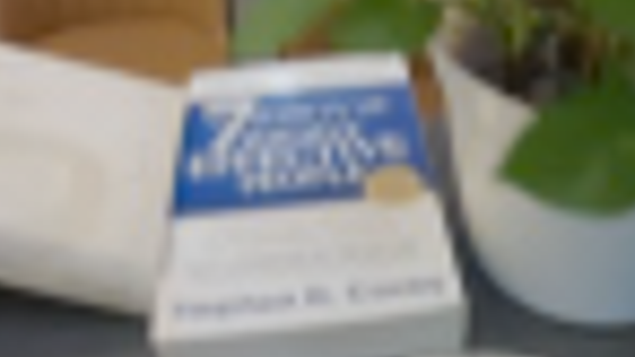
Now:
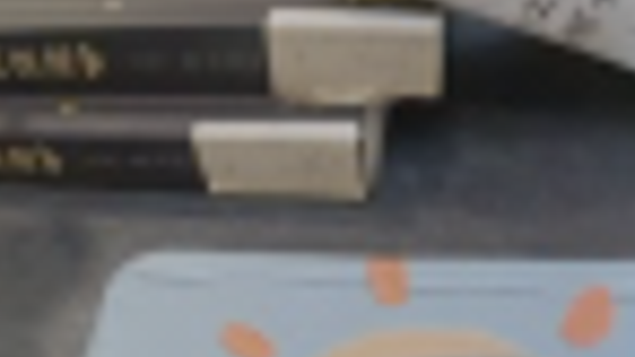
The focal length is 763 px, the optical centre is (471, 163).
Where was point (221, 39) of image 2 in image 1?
out of view
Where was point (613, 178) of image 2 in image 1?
out of view
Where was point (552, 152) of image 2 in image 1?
out of view
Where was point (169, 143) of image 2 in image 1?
out of view
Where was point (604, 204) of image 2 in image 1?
out of view
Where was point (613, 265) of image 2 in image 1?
out of view
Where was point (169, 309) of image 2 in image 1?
out of view
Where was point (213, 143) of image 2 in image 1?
out of view
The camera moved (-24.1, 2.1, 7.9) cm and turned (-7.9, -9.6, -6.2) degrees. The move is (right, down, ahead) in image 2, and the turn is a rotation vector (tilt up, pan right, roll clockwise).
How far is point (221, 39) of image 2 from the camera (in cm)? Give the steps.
Same point in image 1: out of view, so can't triangulate
Estimated depth ≈ 24.9 cm
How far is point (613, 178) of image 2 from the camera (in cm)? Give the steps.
Same point in image 1: out of view, so can't triangulate
Estimated depth ≈ 28.2 cm
